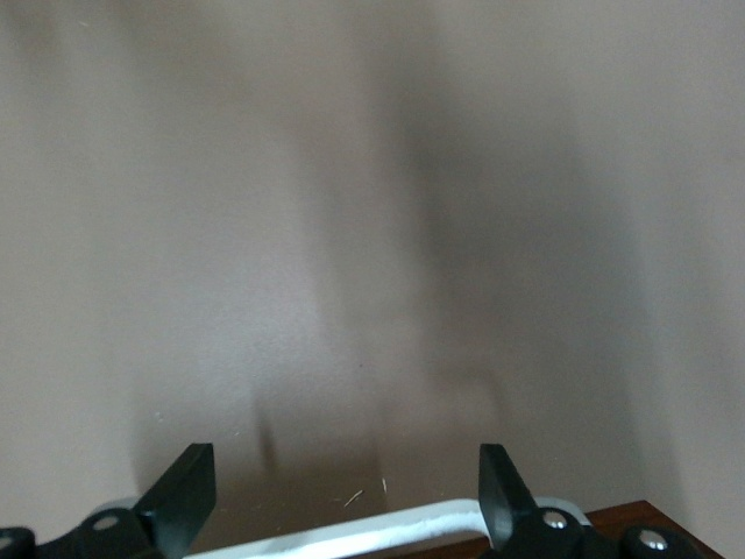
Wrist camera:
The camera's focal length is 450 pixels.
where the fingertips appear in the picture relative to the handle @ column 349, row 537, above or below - Above.
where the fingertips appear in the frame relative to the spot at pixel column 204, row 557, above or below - Above.
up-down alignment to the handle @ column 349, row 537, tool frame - Down by 1.5 inches.
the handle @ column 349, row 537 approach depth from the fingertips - 0.4 inches.
